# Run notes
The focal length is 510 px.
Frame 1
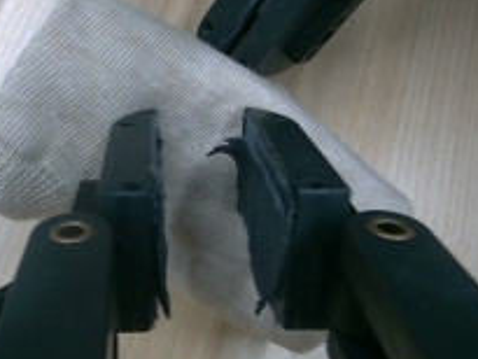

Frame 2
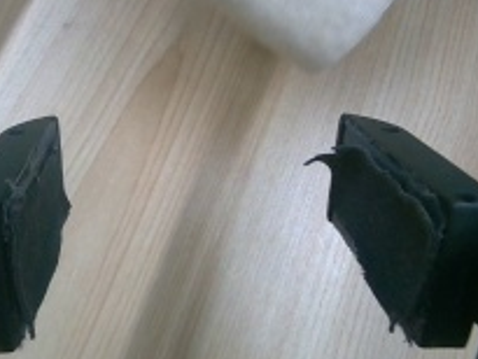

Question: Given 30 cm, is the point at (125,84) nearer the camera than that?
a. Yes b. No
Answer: a.

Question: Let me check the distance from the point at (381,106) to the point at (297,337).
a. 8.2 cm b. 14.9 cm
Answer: a.

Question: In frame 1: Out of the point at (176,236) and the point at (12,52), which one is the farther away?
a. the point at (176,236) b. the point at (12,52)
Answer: b.

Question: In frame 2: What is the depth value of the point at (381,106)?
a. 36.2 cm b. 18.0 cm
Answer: b.

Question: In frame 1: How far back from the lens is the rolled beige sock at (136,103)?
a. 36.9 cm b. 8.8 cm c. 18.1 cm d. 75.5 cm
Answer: b.

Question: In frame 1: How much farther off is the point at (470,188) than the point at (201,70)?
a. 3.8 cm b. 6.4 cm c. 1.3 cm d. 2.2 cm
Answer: b.

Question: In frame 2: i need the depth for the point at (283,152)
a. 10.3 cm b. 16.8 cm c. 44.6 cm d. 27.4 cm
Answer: b.

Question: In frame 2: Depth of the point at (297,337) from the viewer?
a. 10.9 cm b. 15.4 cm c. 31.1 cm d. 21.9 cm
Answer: b.

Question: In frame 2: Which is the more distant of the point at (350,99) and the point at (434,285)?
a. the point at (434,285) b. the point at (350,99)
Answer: b.

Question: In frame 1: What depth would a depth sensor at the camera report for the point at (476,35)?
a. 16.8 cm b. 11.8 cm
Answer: a.

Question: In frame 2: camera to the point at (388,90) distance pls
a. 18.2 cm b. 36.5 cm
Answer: a.

